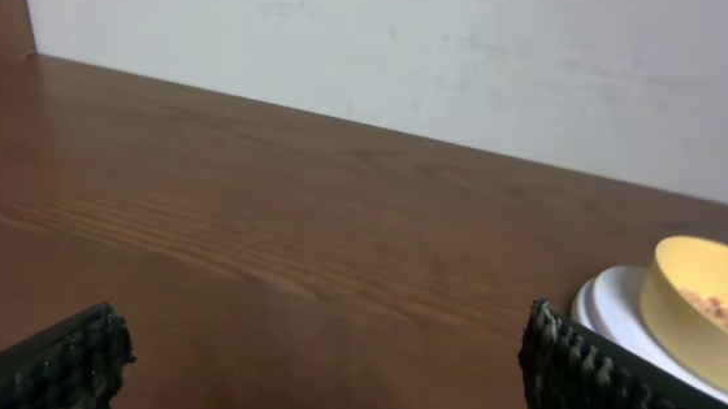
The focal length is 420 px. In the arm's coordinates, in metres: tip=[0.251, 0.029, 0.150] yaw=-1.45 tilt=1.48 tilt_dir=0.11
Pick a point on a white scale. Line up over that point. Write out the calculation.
White scale: at (606, 303)
Going straight down, the gripper lands: below the picture
Error right in the picture ~ 0.227 m
Error up in the picture ~ 0.156 m
Picture right, in the arm's axes = (cos(yaw), sin(yaw)) = (cos(-1.45), sin(-1.45)) = (0.121, -0.993)
Picture up, in the arm's axes = (-sin(yaw), cos(yaw)) = (0.993, 0.121)
Move = error right * picture right + error up * picture up = 0.227 * (0.121, -0.993) + 0.156 * (0.993, 0.121) = (0.182, -0.207) m
Goal = tip + move = (0.251, 0.029) + (0.182, -0.207) = (0.433, -0.178) m
Length of the move = sqrt(0.182**2 + (-0.207)**2) = 0.276 m
Already lined up (within 0.02 m)? 0.276 >= 0.02, so no
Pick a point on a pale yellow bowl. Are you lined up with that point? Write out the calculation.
Pale yellow bowl: at (696, 266)
Going straight down, the gripper lands: below the picture
Error right in the picture ~ 0.299 m
Error up in the picture ~ 0.177 m
Picture right, in the arm's axes = (cos(yaw), sin(yaw)) = (cos(-1.45), sin(-1.45)) = (0.121, -0.993)
Picture up, in the arm's axes = (-sin(yaw), cos(yaw)) = (0.993, 0.121)
Move = error right * picture right + error up * picture up = 0.299 * (0.121, -0.993) + 0.177 * (0.993, 0.121) = (0.212, -0.275) m
Goal = tip + move = (0.251, 0.029) + (0.212, -0.275) = (0.463, -0.246) m
Length of the move = sqrt(0.212**2 + (-0.275)**2) = 0.347 m
Lined up (within 0.02 m)? 0.347 >= 0.02, so no
